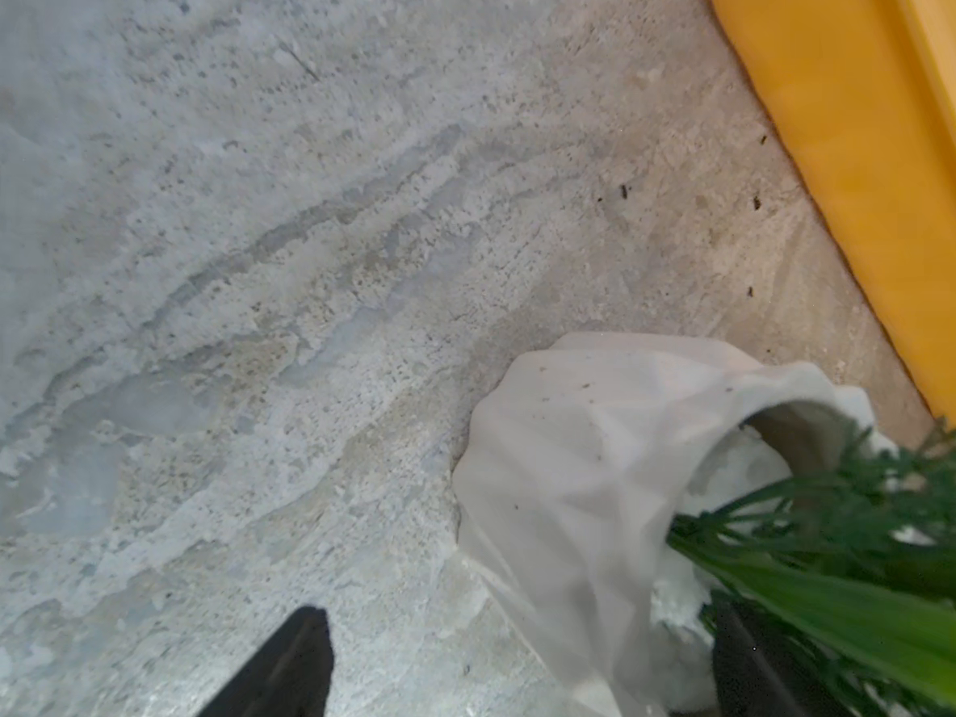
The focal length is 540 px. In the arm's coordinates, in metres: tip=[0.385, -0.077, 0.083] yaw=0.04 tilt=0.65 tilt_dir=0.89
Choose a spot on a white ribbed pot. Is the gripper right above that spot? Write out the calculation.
White ribbed pot: at (592, 464)
Going straight down, the gripper lands at: (422, 509)
Error right in the picture ≈ 0.016 m
Error up in the picture ≈ 0.023 m
Picture right, in the arm's axes = (cos(yaw), sin(yaw)) = (cos(0.04), sin(0.04)) = (0.999, 0.040)
Picture up, in the arm's axes = (-sin(yaw), cos(yaw)) = (-0.040, 0.999)
Move = error right × picture right + error up × picture up = 0.016 × (0.999, 0.040) + 0.023 × (-0.040, 0.999) = (0.015, 0.024) m
Goal = tip + move = (0.385, -0.077) + (0.015, 0.024) = (0.400, -0.053) m
Length of the move = √(0.015² + 0.024²) = 0.028 m
Lined up (within 0.02 m)? 0.028 ≥ 0.02, so no
